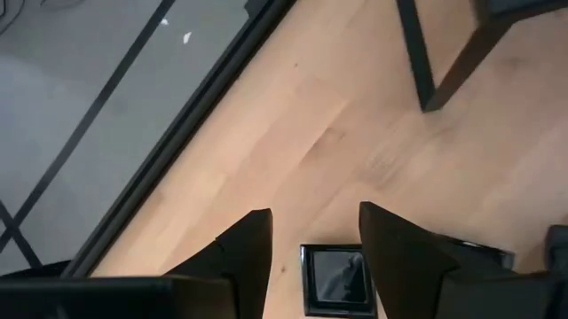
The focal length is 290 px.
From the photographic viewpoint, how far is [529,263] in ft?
0.711

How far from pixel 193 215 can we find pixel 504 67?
12.56 inches

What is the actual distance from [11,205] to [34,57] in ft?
3.003

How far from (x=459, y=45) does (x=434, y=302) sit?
256mm

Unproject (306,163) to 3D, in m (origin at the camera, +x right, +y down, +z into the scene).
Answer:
(0.019, 0.001, 0.276)

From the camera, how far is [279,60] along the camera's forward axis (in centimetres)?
29.5

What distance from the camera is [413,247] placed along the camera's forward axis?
0.069 meters

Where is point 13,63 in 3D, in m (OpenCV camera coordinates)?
(-1.739, -0.631, 1.815)

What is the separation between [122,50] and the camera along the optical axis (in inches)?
60.82

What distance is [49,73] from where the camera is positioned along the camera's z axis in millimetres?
1711

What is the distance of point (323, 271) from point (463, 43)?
23.0 cm

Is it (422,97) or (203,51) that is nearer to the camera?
(422,97)

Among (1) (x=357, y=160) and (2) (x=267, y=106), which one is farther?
(2) (x=267, y=106)

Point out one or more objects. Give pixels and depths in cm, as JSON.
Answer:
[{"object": "square plate", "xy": [335, 276], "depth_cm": 24.1}]

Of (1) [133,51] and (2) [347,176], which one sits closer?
(2) [347,176]

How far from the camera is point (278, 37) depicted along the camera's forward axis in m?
0.298

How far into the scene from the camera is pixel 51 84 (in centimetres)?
170.2

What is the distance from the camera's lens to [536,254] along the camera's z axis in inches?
8.50
